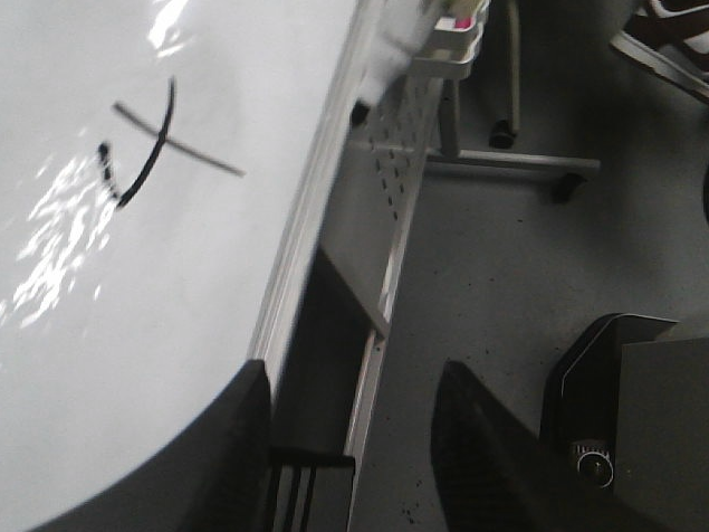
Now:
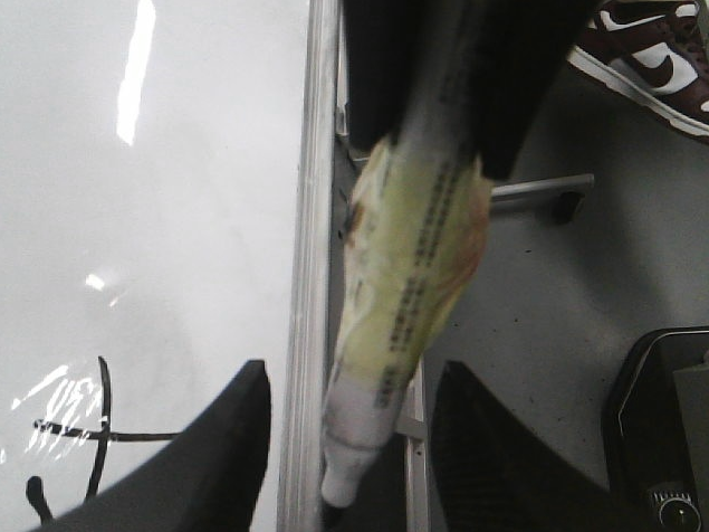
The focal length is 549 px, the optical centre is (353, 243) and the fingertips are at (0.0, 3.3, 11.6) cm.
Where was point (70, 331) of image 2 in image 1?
[153, 45]
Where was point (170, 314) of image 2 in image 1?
[231, 69]
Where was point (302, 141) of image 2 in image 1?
out of view
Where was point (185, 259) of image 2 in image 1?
[252, 32]
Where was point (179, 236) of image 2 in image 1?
[251, 11]
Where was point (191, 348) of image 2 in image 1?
[241, 102]
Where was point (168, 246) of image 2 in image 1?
[241, 14]
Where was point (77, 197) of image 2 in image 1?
out of view
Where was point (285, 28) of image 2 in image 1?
out of view
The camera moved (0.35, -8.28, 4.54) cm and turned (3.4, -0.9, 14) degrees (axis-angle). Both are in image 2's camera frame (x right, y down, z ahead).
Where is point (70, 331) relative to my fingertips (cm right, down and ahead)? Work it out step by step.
In image 1: (153, 45)
Lens distortion: small
Without the rotation = (153, 45) rotated by (-3.4, 0.9, -14) degrees = (129, 133)
Shift in y = 133 - 331 = -198 px
Pixels from centre = 133 - 243 = -110 px
Depth = (focal length × move down - pixels from centre × move ahead) / shift = (549 × (-8.28) - (-110) × 4.54) / (-198) = (-4545.72 - (-499.4)) / (-198) = -4046.32 / (-198) = 20.4 cm
Right of the camera ≈ -10.3 cm
Down from the camera ≈ 3.2 cm
Offset = (right, down, depth) - fingertips = (-10.3, 3.2, 20.4) - (0.0, 3.3, 11.6) = (-10.3, -0.1, 8.8) cm
Between the fingers? no
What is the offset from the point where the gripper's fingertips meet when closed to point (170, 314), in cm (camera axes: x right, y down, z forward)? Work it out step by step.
In image 1: (231, 69)
Lens distortion: small
Without the rotation = (231, 69) rotated by (-3.4, 0.9, -14) degrees = (208, 137)
Shift in y = 137 - 314 = -177 px
Pixels from centre = 137 - 243 = -106 px
Depth = (focal length × move down - pixels from centre × move ahead) / shift = (549 × (-8.28) - (-106) × 4.54) / (-177) = (-4545.72 - (-481.24)) / (-177) = -4064.48 / (-177) = 23.0 cm
Right of the camera = (x - centre x) × depth / focal length = (170 - 353) × 23.0 / 549 = -7.7 cm
Down from the camera = (y - centre y) × depth / focal length = (314 - 243) × 23.0 / 549 = 3.0 cm
Offset = (right, down, depth) - fingertips = (-7.7, 3.0, 23.0) - (0.0, 3.3, 11.6) = (-7.7, -0.3, 11.4) cm
Between the fingers? no
